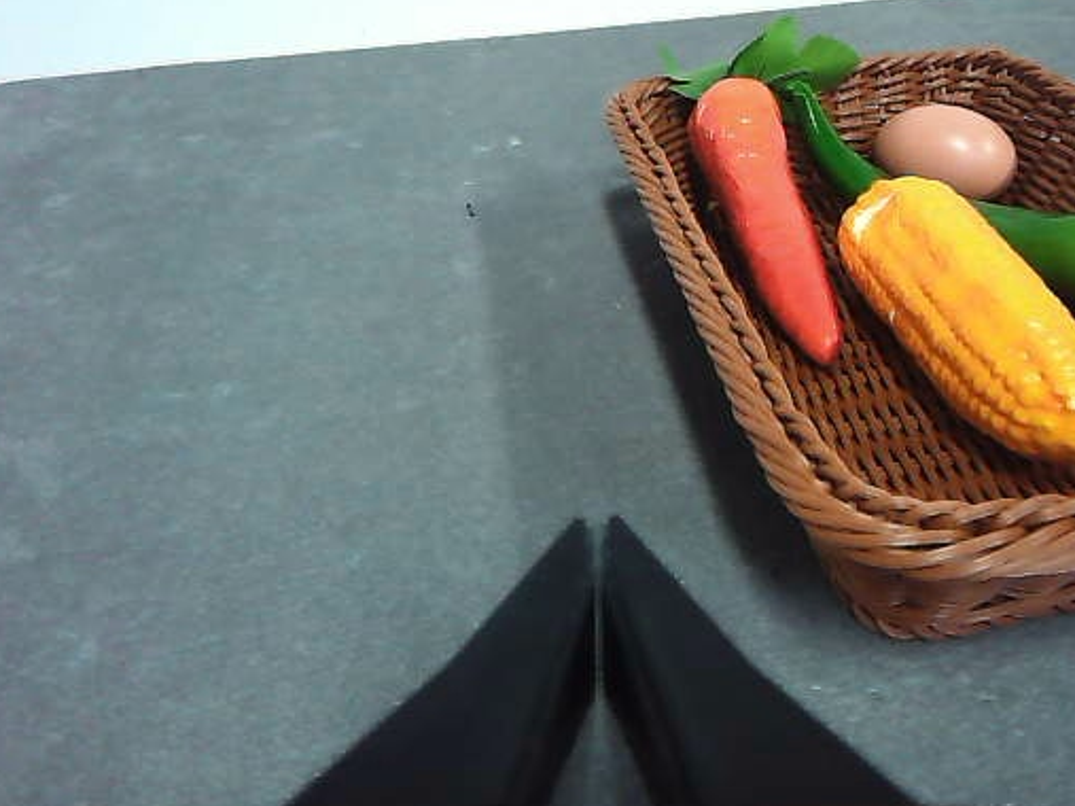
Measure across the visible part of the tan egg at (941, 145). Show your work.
Physical size ≈ 5.9 cm
Opposite edges: (880, 127), (1016, 167)
Size in the image = √((1016 - 880)² + (167 - 127)²) = 142 px
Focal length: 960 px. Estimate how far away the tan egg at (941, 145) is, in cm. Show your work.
Depth = focal length × physical size / size in the image = 960 × 5.9 / 142 = 39.9 cm
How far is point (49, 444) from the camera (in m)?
0.34
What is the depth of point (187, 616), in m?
0.27
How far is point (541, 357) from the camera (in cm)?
36.7
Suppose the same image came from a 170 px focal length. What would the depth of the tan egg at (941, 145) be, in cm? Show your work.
Depth = focal length × physical size / size in the image = 170 × 5.9 / 142 = 7.1 cm
